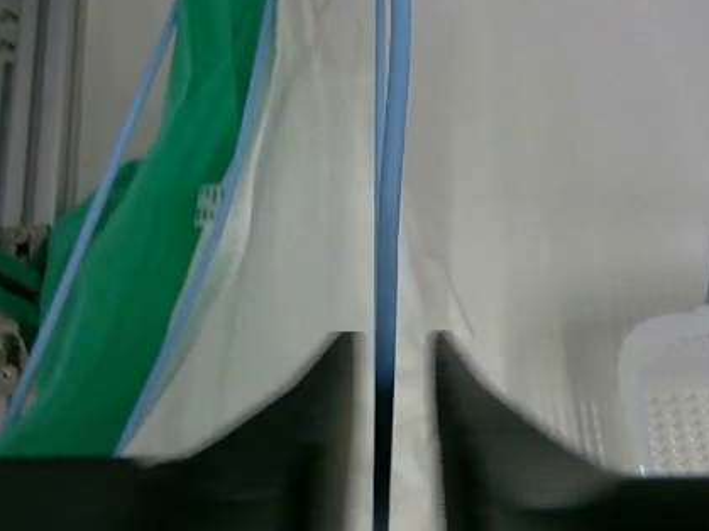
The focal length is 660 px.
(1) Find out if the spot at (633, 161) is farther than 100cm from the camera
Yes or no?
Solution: no
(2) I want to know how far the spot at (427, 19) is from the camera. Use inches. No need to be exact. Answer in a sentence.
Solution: The camera sees the spot at (427, 19) at a depth of 24in.
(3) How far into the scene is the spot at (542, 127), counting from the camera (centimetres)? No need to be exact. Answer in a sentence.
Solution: The spot at (542, 127) appears at a camera distance of 58cm.
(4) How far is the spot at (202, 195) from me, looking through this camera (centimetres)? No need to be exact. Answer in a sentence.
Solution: The range from the camera to the spot at (202, 195) is 26cm.
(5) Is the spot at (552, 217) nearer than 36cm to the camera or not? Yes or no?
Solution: no
